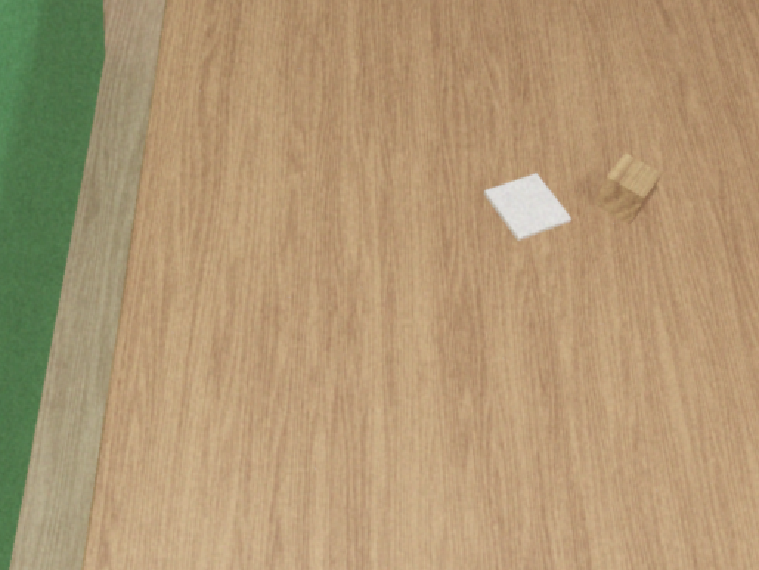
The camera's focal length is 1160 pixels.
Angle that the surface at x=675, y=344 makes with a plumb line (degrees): 90
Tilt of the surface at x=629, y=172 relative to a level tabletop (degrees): 0
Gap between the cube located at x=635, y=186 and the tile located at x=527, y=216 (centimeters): 3.4
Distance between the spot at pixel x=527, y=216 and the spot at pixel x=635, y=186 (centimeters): 9.8
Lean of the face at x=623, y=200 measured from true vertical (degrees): 0
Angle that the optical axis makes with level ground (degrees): 53
